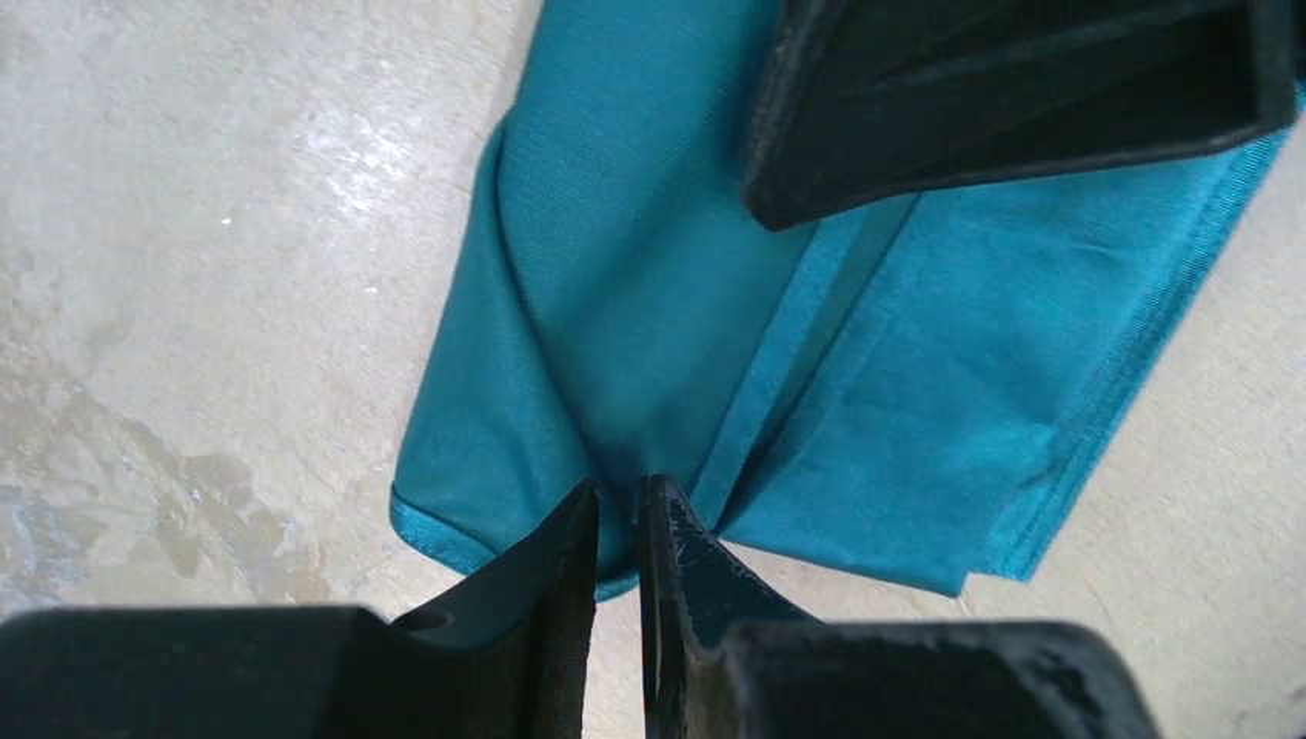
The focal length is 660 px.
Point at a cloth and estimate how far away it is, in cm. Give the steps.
Location: (867, 368)
Endpoints: (464, 245), (1117, 420)
Size in the image = √((1117 − 464)² + (420 − 245)²) = 676 px
Real size ≈ 16.3 cm
Distance = focal length × real size / size in the image = 660 × 16.3 / 676 = 15.9 cm
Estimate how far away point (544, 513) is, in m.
0.15
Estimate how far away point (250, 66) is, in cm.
13.9
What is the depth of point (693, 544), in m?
0.10
